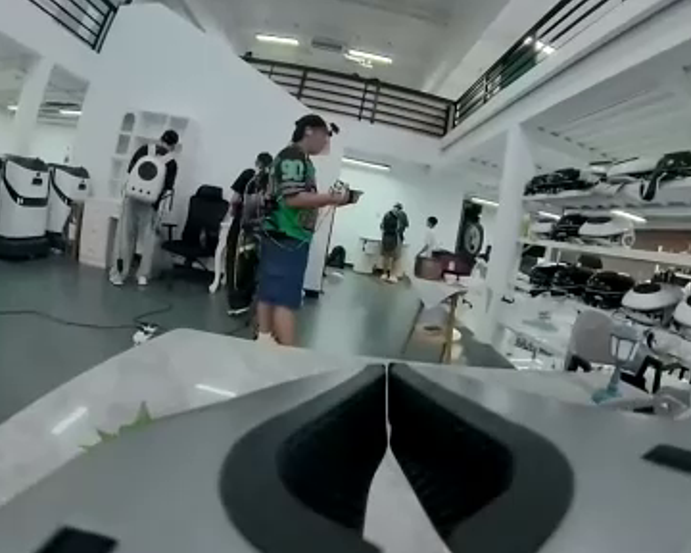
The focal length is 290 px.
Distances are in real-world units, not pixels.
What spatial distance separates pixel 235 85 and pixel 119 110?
4.870 feet

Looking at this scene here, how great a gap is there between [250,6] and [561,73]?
6.68m

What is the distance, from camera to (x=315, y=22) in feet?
16.73

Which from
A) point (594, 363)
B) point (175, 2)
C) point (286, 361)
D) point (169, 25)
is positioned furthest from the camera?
point (175, 2)

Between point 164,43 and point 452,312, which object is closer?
point 452,312

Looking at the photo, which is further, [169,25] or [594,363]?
[169,25]

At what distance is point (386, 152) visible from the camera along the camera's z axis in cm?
455.4

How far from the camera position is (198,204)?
3129 mm

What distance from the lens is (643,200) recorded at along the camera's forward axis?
111.0 cm

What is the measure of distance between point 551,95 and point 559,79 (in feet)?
0.51

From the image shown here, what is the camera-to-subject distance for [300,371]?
0.56 meters

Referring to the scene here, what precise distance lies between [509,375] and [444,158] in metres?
4.64

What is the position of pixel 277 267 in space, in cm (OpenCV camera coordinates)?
(-41.9, -4.8, 178.2)

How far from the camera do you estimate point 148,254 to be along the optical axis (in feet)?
9.03

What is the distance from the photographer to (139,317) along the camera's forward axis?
2.07m

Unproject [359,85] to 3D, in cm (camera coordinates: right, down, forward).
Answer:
(18.6, -327.4, 430.8)

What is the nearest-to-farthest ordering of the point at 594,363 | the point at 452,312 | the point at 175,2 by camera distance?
the point at 594,363, the point at 452,312, the point at 175,2

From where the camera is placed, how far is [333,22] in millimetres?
5026

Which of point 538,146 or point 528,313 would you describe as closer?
point 528,313

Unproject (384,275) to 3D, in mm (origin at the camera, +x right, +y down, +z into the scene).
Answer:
(709, -9, 5236)

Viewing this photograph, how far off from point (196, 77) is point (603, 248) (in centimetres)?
435.3

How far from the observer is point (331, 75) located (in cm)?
423.9

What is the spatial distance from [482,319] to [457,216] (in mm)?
3146
